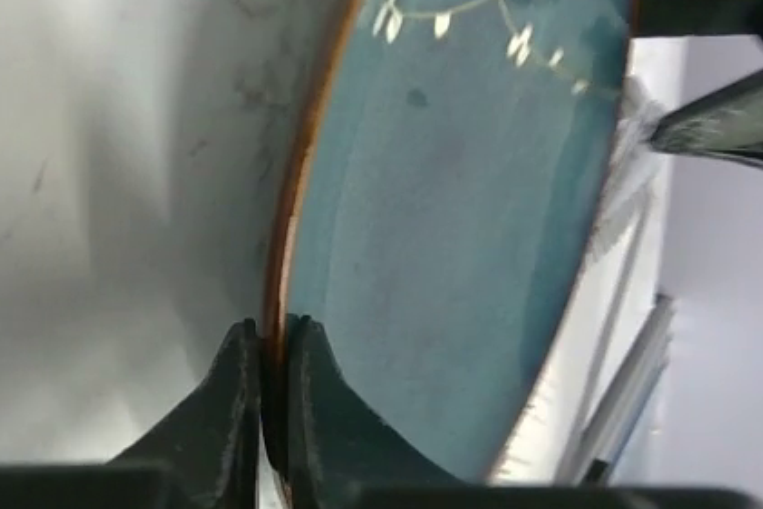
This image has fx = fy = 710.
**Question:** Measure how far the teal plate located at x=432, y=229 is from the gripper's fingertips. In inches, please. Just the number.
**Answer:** 3.2

